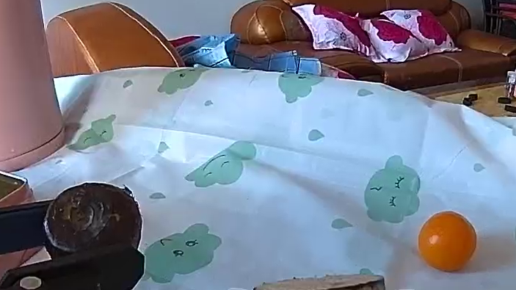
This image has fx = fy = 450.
Considering only horizontal position, should the pink kettle be moved right or left to be centred in the frame?
a) right
b) left
a) right

hey, in this photo is the pink kettle on the left or right side of the small orange at column 445, row 236?
a) right
b) left
b) left

Considering the gripper fingers open to 10 mm, is the small orange at column 445, row 236 too wide to fit between them?
a) No
b) Yes
b) Yes

Up or down in the image: which way must the small orange at column 445, row 236 move to reach the pink kettle?
a) up
b) down
a) up

